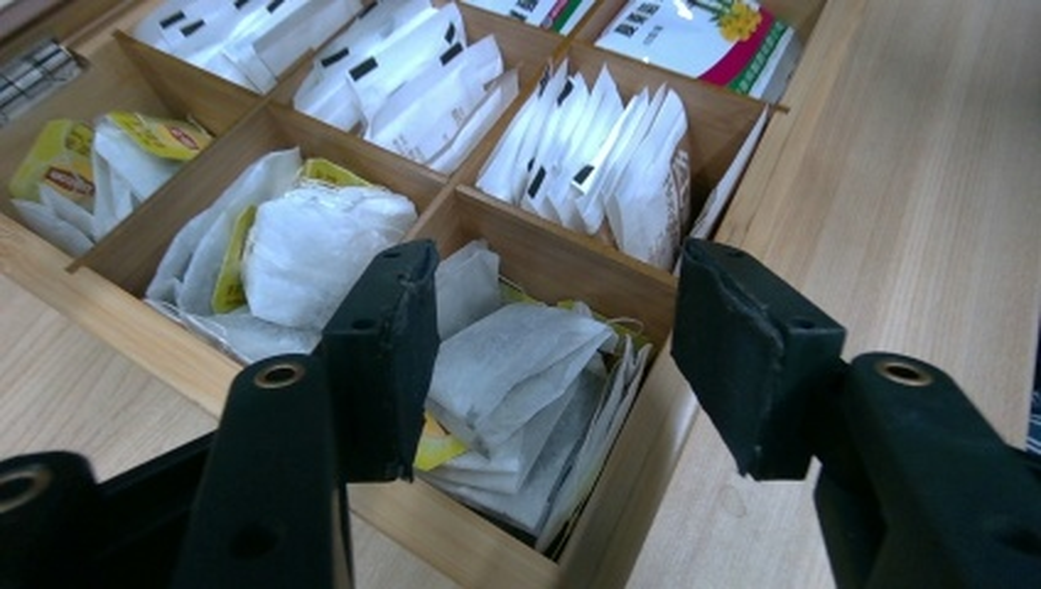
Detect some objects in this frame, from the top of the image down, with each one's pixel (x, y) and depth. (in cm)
white paper packet: [430, 109], 16.7 cm
yellow tea packet: [165, 138], 18.0 cm
yellow tea packet: [60, 158], 17.4 cm
white tea bag: [65, 236], 15.8 cm
white tea bag: [308, 246], 14.4 cm
wooden compartment box: [101, 290], 13.0 cm
white tea bag: [467, 290], 15.4 cm
yellow tea packet: [229, 293], 15.0 cm
white tea bag: [241, 334], 13.5 cm
yellow tea packet: [435, 447], 12.9 cm

